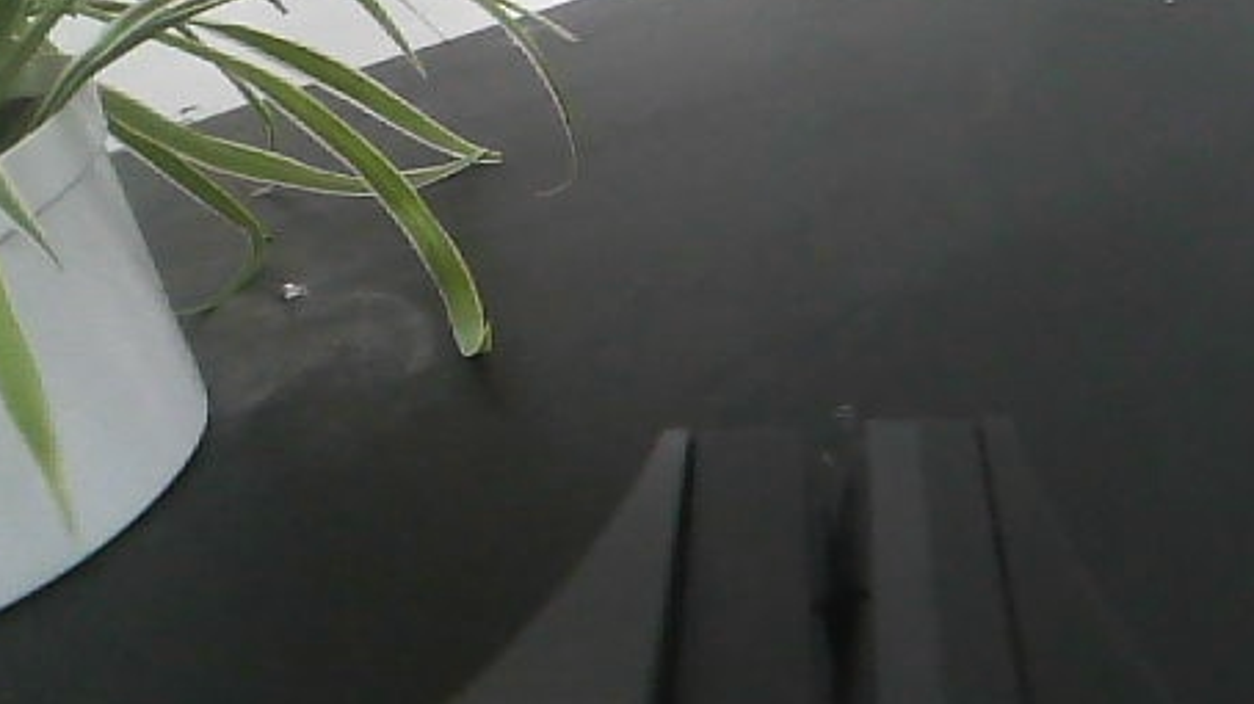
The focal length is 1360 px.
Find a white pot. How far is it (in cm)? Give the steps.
Position in the image: (106, 340)
Edge pixels: (91, 92), (91, 553)
Span in the image = 553 - 92 = 461 px
Actual span ≈ 14.5 cm
Distance from the camera = focal length * actual span / span in the image = 1360 * 14.5 / 461 = 42.8 cm
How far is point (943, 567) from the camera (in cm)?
9.5
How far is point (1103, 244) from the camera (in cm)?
43.3
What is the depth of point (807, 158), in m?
0.545
